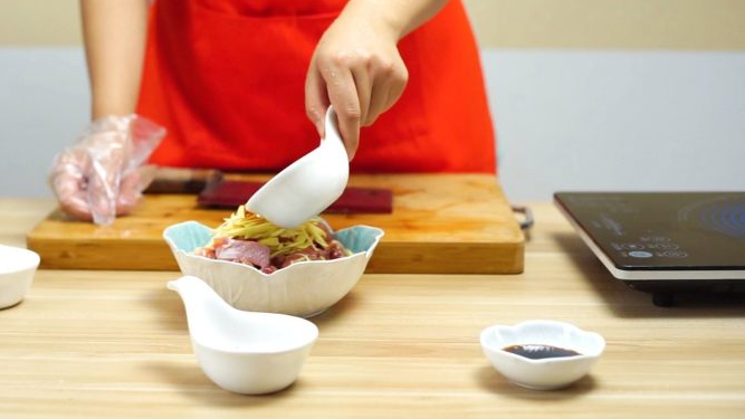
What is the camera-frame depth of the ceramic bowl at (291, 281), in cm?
86.6
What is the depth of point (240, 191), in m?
1.310
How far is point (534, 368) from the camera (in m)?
0.748
